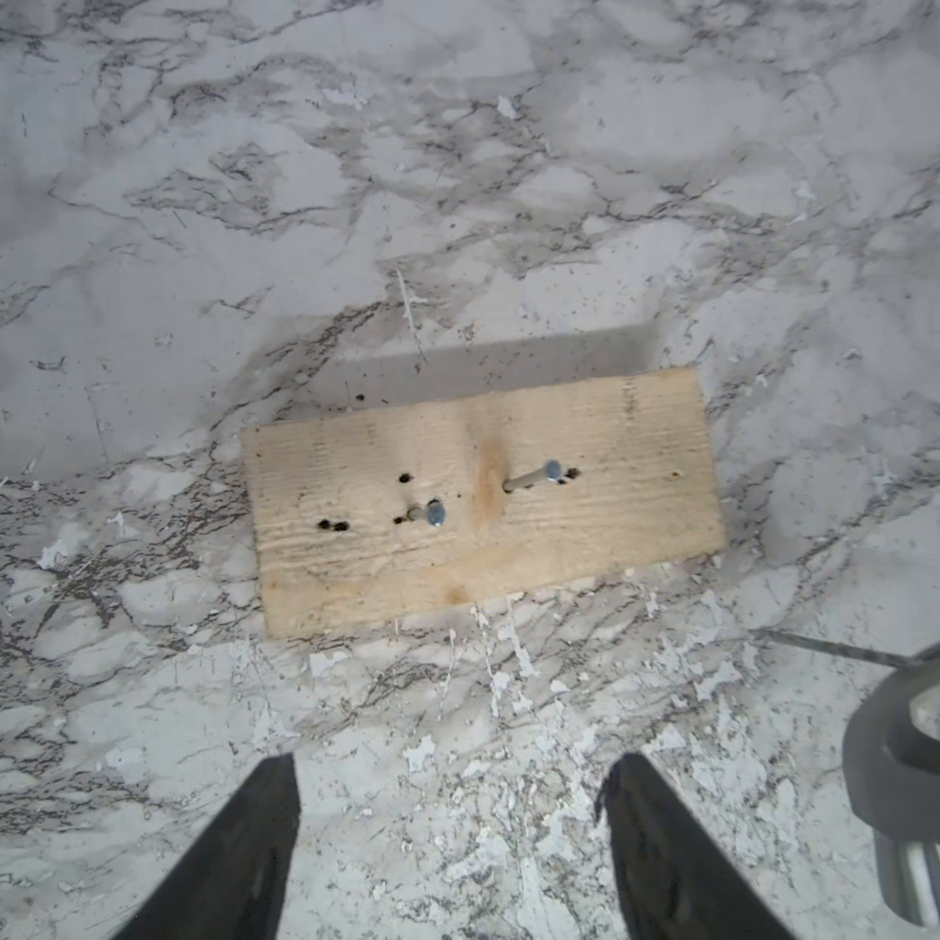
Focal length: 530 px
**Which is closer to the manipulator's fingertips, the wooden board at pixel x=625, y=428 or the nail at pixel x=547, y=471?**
the nail

